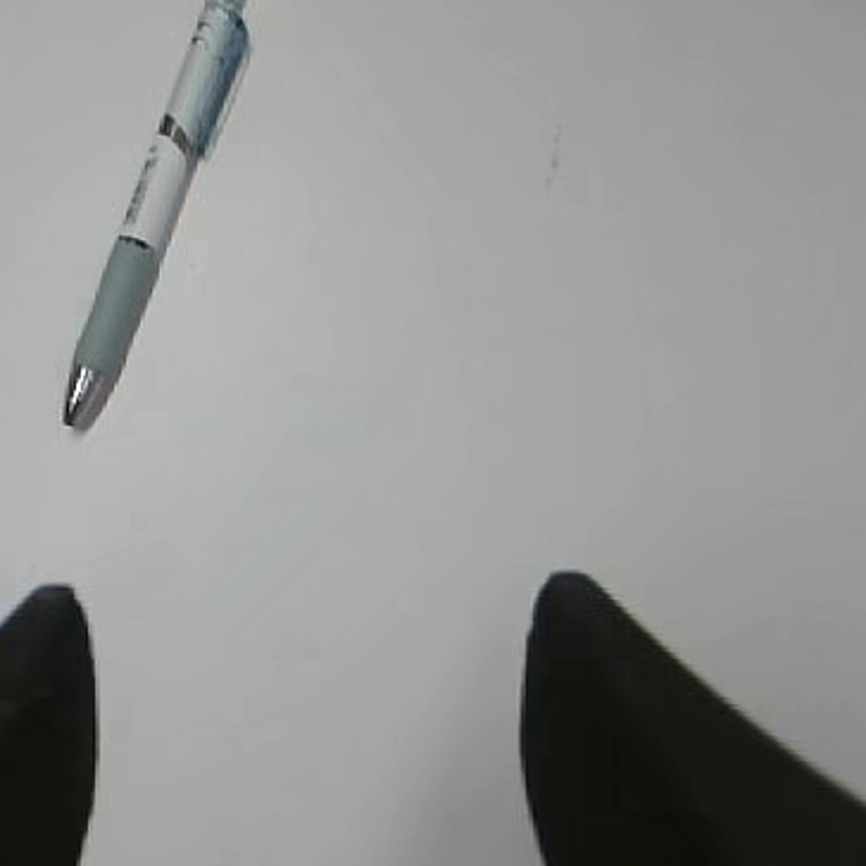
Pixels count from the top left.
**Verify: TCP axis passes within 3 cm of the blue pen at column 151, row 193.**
No.

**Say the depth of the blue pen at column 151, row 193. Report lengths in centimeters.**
32.6 cm.

